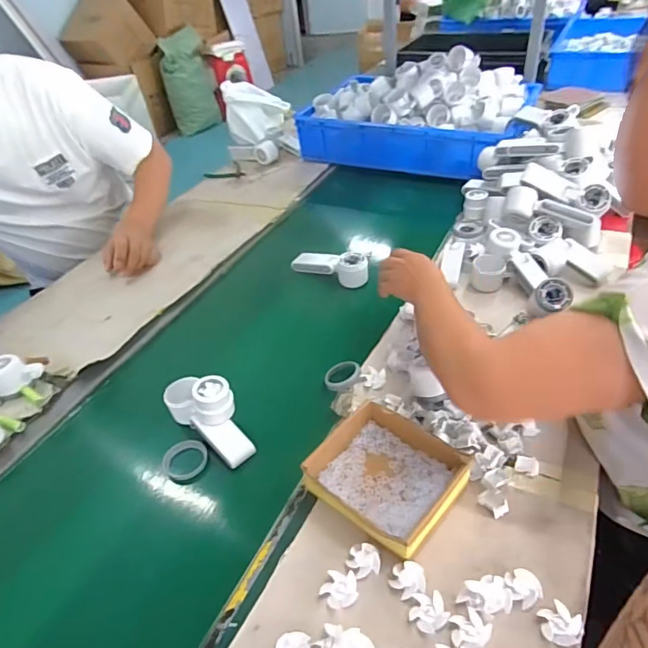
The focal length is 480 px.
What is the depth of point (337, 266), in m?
0.974
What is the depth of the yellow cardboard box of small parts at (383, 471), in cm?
59.8
